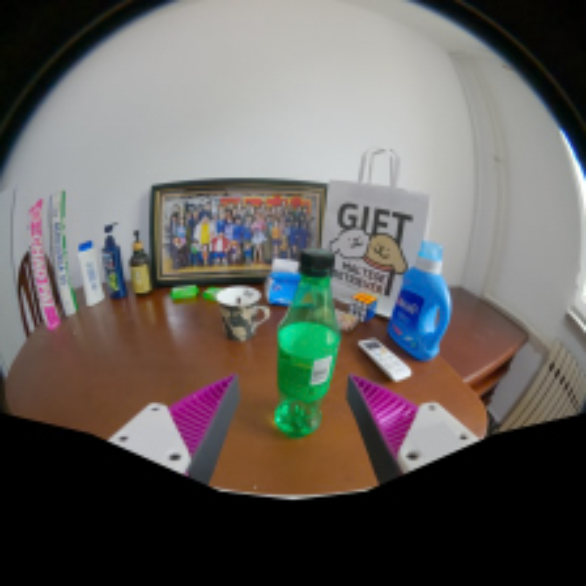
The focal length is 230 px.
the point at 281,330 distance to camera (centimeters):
22
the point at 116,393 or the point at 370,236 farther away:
point at 370,236
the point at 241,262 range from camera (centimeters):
75
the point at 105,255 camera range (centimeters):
52
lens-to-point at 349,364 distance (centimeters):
42
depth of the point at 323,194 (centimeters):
75
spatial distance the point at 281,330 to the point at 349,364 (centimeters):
26
